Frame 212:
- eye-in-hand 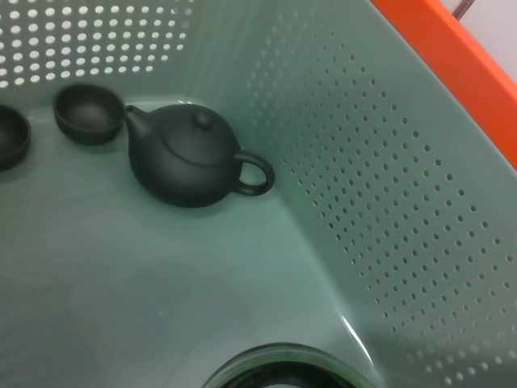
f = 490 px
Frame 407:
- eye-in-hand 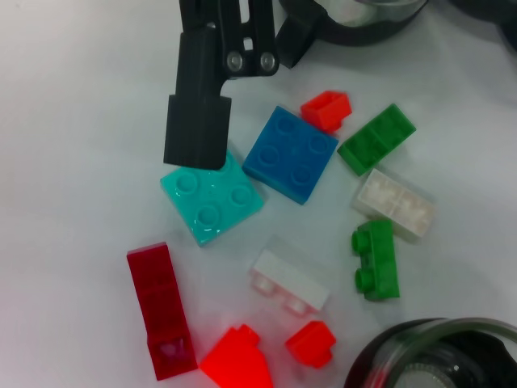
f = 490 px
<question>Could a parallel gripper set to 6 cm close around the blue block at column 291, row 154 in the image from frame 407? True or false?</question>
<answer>true</answer>
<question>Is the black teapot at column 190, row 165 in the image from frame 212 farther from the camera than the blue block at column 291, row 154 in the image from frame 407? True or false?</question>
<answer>true</answer>
